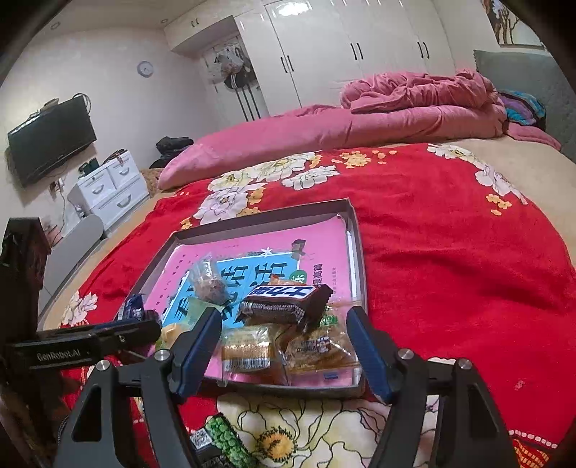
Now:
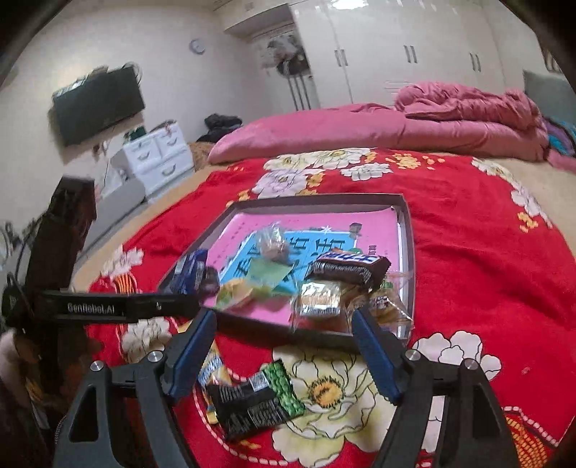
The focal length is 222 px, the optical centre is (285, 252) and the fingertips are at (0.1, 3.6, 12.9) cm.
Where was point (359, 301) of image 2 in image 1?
[297, 343]
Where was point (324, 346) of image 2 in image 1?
[269, 393]
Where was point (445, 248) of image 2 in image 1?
[405, 254]
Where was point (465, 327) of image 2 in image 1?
[438, 350]
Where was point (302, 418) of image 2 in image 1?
out of view
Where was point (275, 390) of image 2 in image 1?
[220, 446]
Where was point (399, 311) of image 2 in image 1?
[344, 353]
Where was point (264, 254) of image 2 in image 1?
[197, 292]
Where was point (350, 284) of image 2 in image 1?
[284, 325]
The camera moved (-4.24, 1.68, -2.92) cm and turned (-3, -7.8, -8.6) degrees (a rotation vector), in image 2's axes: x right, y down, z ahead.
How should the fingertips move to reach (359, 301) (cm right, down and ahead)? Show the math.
Match in image 1: (297, 343)
Lens distortion: too large to triangulate
Depth by eye ≈ 16.7 cm
Right of the camera ≈ 5.9 cm
Down from the camera ≈ 3.9 cm
Offset = (right, down, depth) − fingertips = (5.9, 3.9, 16.7) − (0.1, 3.6, 12.9) = (5.8, 0.3, 3.8) cm
Between the fingers? no
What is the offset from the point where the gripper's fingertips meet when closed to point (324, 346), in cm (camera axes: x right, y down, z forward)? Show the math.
Match in image 1: (269, 393)
Lens distortion: too large to triangulate
Depth by eye ≈ 17.8 cm
Right of the camera ≈ 3.3 cm
Down from the camera ≈ 8.2 cm
Offset = (right, down, depth) − fingertips = (3.3, 8.2, 17.8) − (0.1, 3.6, 12.9) = (3.2, 4.6, 4.9) cm
Between the fingers? no
